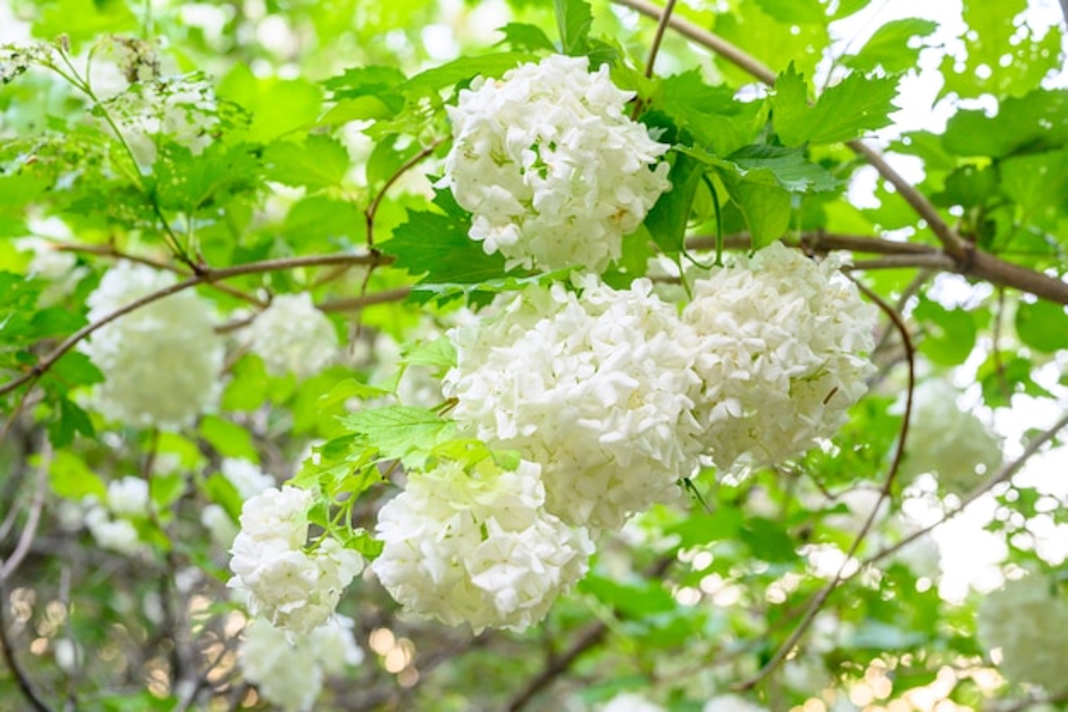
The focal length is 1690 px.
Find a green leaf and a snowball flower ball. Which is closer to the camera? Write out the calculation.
Green leaf: at (464, 70), depth ≈ 54.7 cm
Snowball flower ball: at (582, 393), depth ≈ 46.0 cm
Compare the depths: 46.0 < 54.7
Closer: snowball flower ball
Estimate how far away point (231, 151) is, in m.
0.666
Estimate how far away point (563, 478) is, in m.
0.468
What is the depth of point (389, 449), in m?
0.474
